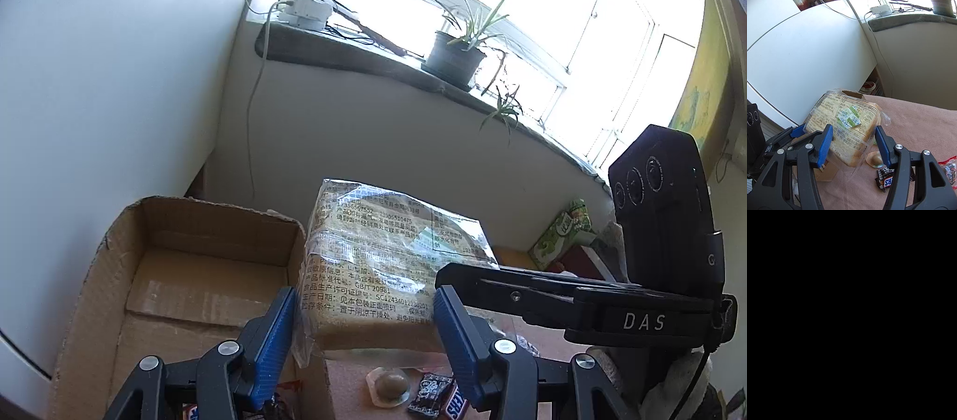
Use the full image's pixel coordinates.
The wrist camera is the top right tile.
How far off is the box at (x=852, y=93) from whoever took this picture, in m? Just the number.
0.288
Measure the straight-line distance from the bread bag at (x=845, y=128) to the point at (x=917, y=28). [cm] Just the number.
54.9
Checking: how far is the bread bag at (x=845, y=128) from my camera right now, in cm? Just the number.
10.5
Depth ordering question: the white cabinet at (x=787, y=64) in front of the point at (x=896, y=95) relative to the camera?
yes
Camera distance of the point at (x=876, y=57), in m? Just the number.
0.616
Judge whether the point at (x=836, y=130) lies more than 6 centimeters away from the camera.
yes
